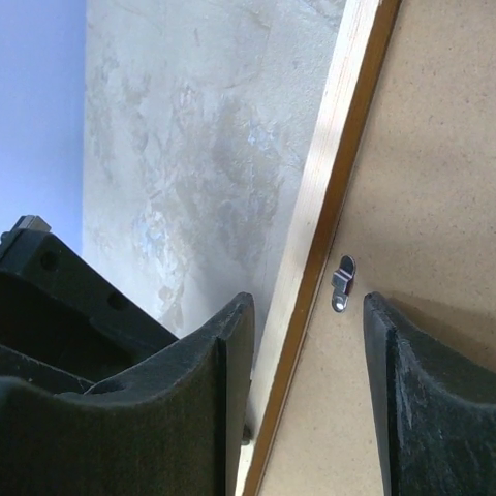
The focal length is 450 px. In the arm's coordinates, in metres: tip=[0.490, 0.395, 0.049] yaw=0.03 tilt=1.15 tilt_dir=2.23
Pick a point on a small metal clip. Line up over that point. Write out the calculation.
Small metal clip: at (343, 276)
Going straight down, the gripper lands at: (358, 294)
Gap right in the picture ≈ -0.006 m
Gap up in the picture ≈ 0.006 m
Picture right, in the arm's axes = (cos(yaw), sin(yaw)) = (cos(0.03), sin(0.03)) = (1.000, 0.030)
Picture up, in the arm's axes = (-sin(yaw), cos(yaw)) = (-0.030, 1.000)
Move = gap right × picture right + gap up × picture up = -0.006 × (1.000, 0.030) + 0.006 × (-0.030, 1.000) = (-0.006, 0.006) m
New position = tip + move = (0.490, 0.395) + (-0.006, 0.006) = (0.484, 0.401) m
Distance to move = √((-0.006)² + 0.006²) = 0.008 m
Lined up before the move (within 0.02 m)? 0.008 < 0.02, so yes
